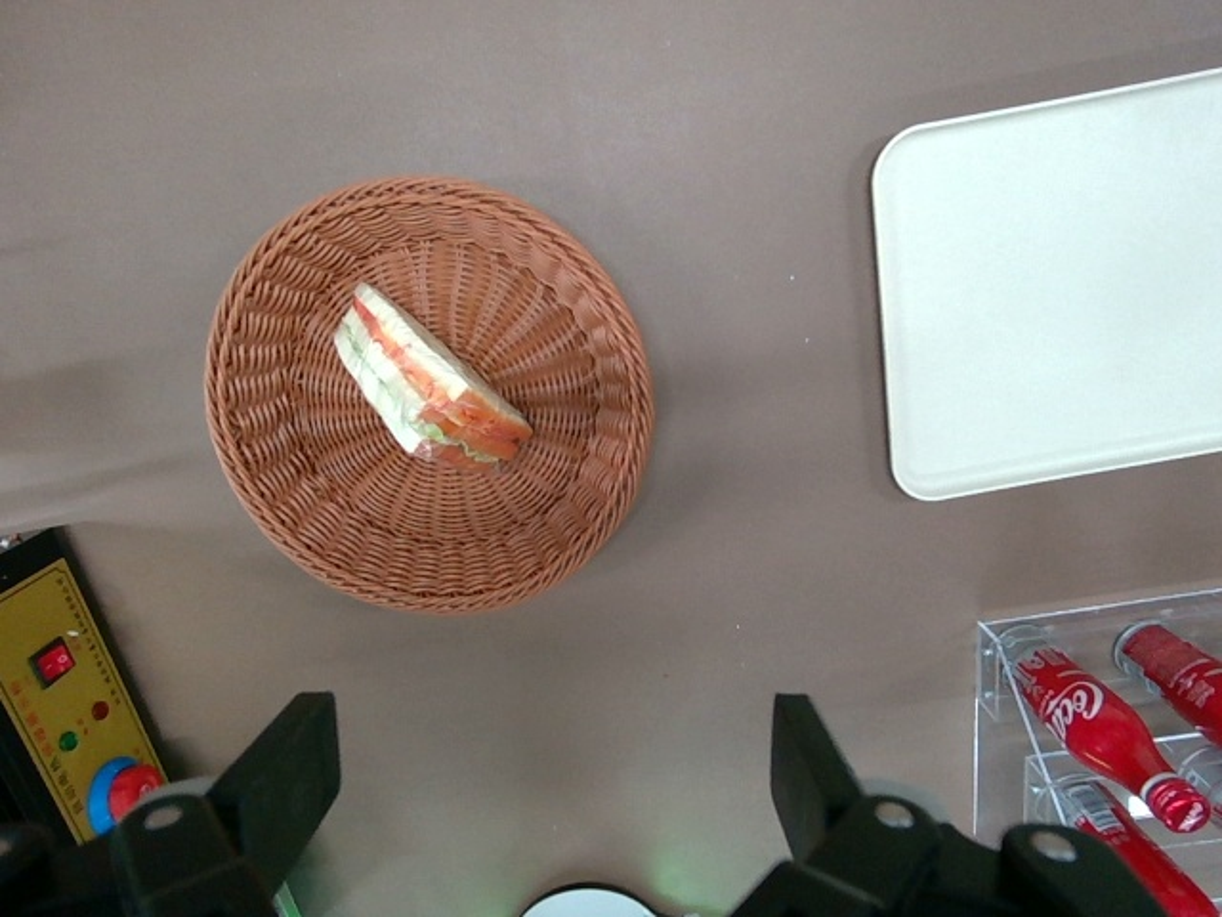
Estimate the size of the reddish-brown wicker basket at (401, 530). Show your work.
True size ~ 29.0 cm
Edge pixels: (207, 395), (650, 395)
Size in pixels = 650 - 207 = 443 px
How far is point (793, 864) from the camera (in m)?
0.088
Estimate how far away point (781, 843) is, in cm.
66.8
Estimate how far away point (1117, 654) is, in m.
0.607
